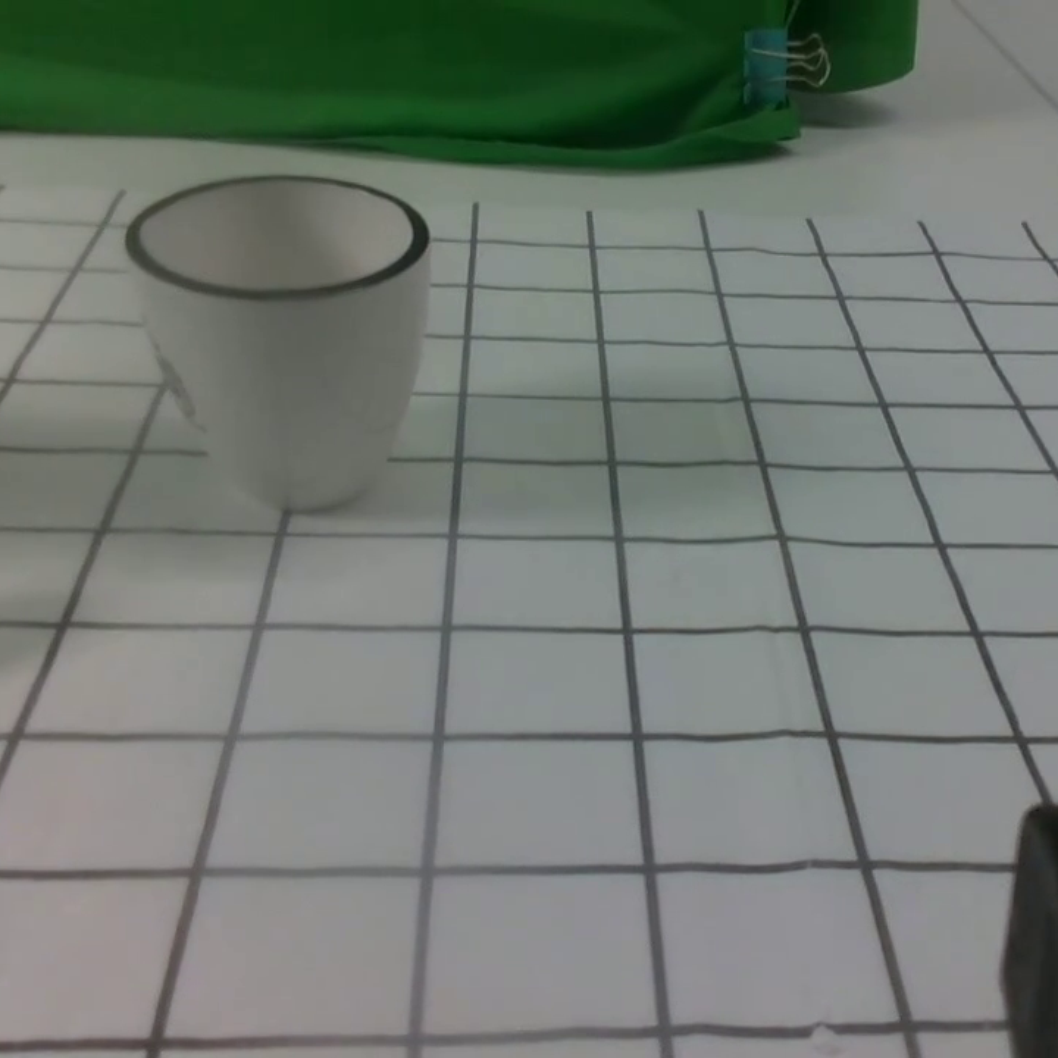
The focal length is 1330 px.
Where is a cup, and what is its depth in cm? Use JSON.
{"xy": [275, 259], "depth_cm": 38.1}
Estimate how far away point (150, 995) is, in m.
0.259
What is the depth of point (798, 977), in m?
0.273
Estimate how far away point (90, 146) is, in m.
0.581
